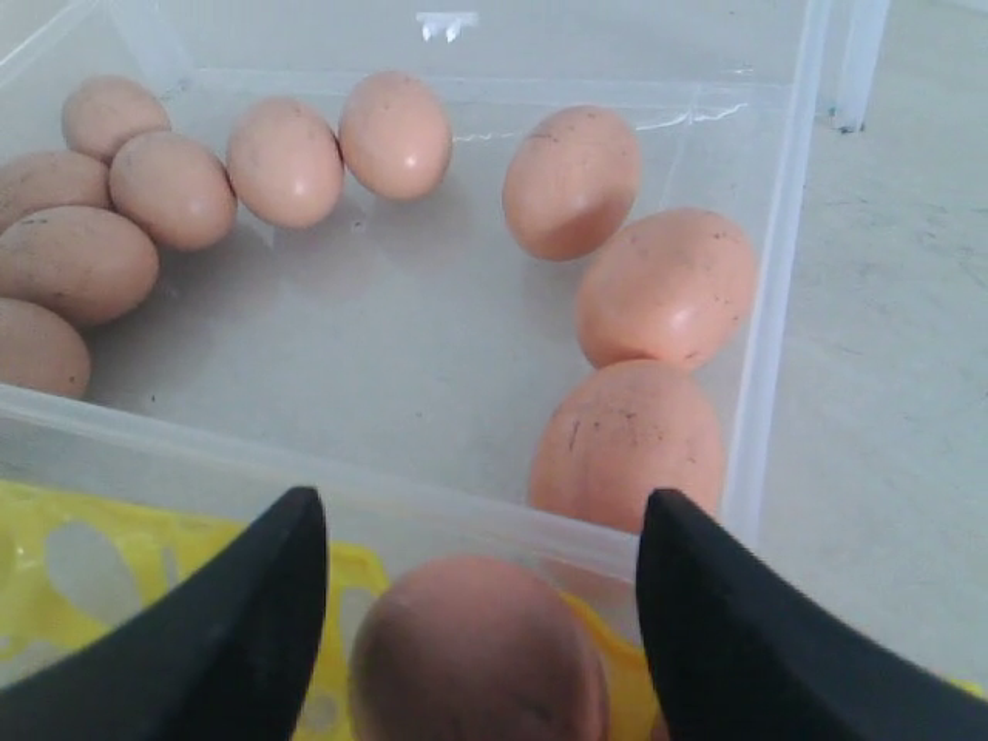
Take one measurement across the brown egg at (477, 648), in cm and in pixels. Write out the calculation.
Physical span ~ 3.8 cm
Edges: (355, 648), (595, 648)
Span in pixels = 595 - 355 = 240 px
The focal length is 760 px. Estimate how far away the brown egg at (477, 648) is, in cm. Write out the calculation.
Depth = focal length * physical span / span in pixels = 760 * 3.8 / 240 = 12.0 cm
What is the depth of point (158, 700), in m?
0.064
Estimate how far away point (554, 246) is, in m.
0.240
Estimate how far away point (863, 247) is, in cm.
25.4
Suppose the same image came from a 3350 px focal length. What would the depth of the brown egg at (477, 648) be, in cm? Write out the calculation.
Depth = focal length * physical span / span in pixels = 3350 * 3.8 / 240 = 53.0 cm
